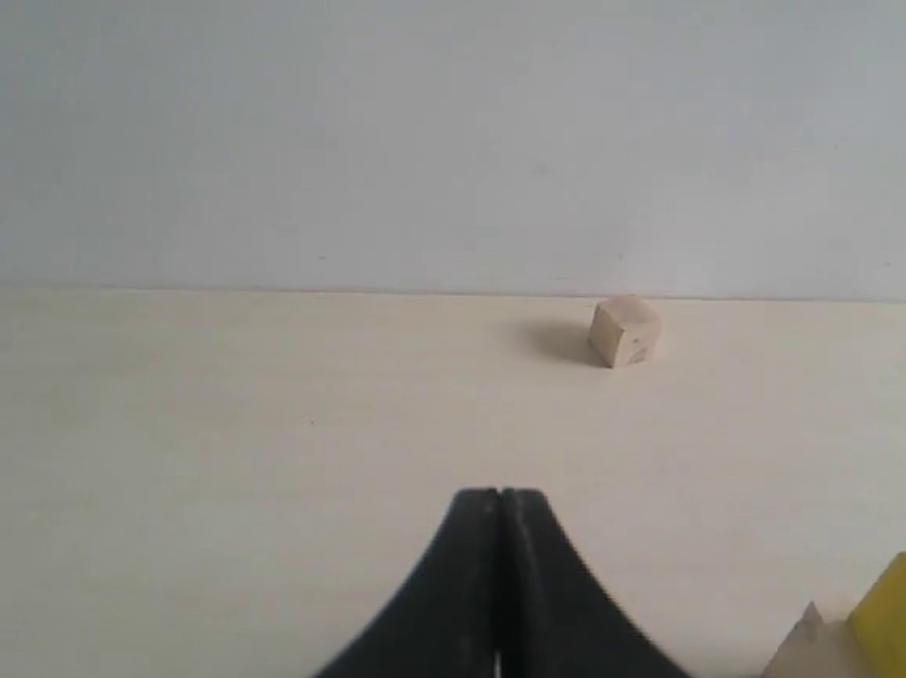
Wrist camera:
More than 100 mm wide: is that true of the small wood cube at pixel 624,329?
no

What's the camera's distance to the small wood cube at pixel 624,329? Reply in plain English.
The range from the camera to the small wood cube at pixel 624,329 is 0.595 m.

